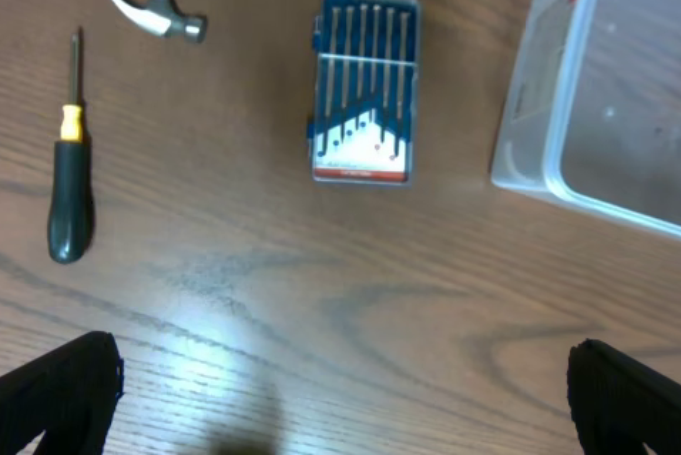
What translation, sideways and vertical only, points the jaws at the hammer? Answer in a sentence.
Correction is 12.4 centimetres left and 4.6 centimetres up.
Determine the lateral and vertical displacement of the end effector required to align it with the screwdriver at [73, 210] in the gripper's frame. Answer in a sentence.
It's 17.1 centimetres left and 6.1 centimetres down.
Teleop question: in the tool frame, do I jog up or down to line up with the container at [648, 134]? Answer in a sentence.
You'd move down.
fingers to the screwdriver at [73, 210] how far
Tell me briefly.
roughly 25.8 centimetres
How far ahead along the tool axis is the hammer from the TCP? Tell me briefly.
Approx. 25.3 centimetres.
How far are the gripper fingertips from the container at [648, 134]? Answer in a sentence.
It measures 37.1 centimetres.
